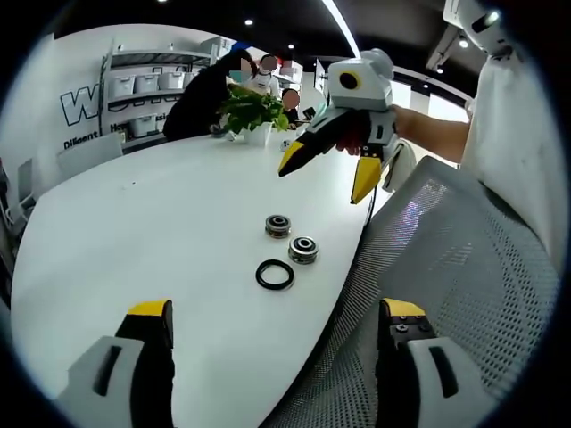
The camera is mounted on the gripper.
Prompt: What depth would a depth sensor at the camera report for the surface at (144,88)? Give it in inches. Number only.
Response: 51.1

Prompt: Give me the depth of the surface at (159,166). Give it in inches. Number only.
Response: 22.4

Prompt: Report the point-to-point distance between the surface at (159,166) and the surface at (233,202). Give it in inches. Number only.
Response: 16.9

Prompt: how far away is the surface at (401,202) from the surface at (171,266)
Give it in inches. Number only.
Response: 14.7

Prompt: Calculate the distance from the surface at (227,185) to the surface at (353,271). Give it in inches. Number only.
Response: 13.7

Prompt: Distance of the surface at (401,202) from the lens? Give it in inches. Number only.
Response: 11.0

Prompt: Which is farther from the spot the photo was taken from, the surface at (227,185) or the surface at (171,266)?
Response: surface at (227,185)

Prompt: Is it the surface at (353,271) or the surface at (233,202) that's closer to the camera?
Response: surface at (353,271)

